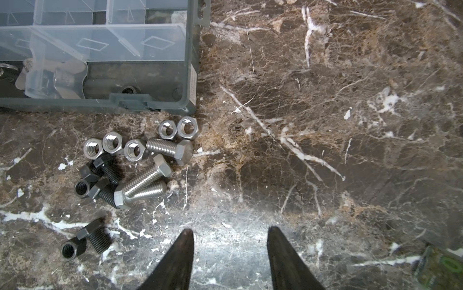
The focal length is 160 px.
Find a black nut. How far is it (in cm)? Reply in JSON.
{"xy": [73, 247], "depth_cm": 18.6}
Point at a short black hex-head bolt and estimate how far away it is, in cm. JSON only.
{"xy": [103, 162], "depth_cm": 18.4}
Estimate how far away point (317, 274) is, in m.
0.176
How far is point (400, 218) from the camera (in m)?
0.174
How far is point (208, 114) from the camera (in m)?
0.196
